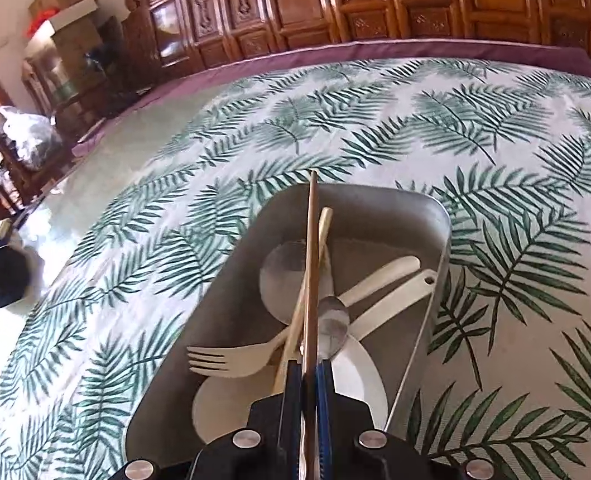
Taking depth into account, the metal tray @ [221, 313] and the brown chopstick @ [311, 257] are 7.5 cm apart.
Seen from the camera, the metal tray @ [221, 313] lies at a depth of 20.1 cm.
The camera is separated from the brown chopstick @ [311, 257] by 16.0 cm.
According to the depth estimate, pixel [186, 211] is 36.5 cm from the camera.
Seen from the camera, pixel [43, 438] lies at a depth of 21.2 cm.
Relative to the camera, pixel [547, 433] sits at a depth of 12.3 cm.
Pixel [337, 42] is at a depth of 113.0 cm.
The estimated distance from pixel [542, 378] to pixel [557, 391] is 1.2 cm.
